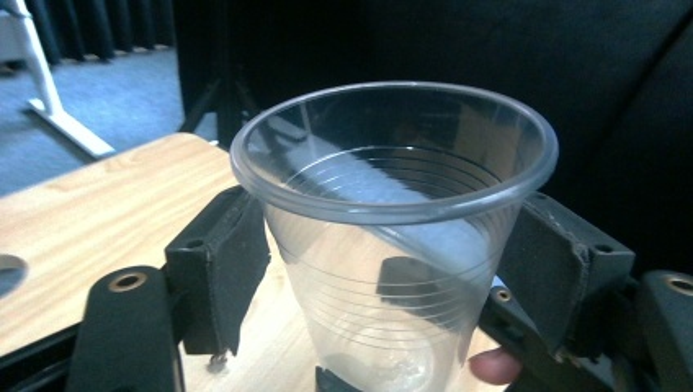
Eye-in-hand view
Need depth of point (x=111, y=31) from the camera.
Maybe 186.9 centimeters.
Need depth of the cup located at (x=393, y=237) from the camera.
Maybe 6.5 centimeters.
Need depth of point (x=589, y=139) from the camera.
Maybe 84.4 centimeters.
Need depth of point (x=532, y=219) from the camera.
Maybe 8.4 centimeters.
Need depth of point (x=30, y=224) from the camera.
Maybe 30.7 centimeters.
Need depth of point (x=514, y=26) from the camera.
Maybe 86.2 centimeters.
